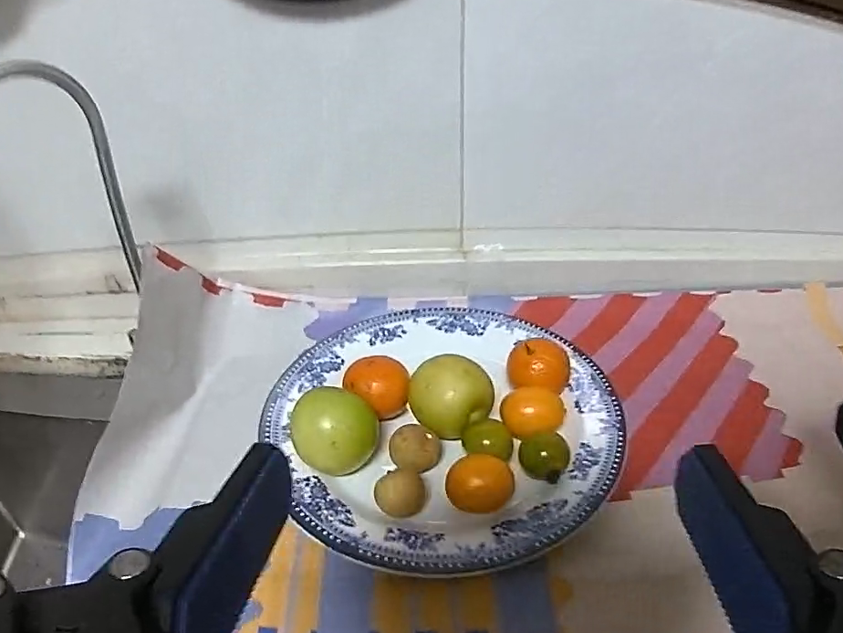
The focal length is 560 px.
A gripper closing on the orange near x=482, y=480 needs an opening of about 36 millimetres.
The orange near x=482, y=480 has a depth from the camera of 275 millimetres.
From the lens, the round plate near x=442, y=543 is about 257 millimetres away.
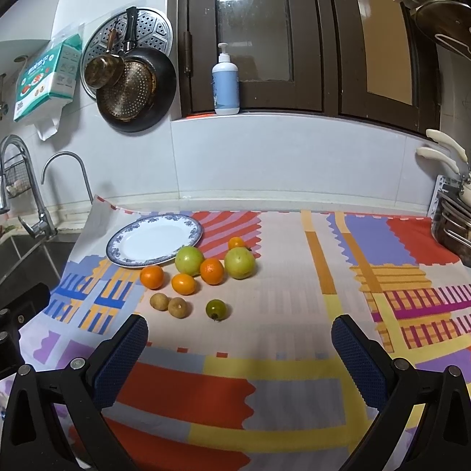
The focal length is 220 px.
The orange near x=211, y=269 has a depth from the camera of 335 millimetres.
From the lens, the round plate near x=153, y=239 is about 471 millimetres away.
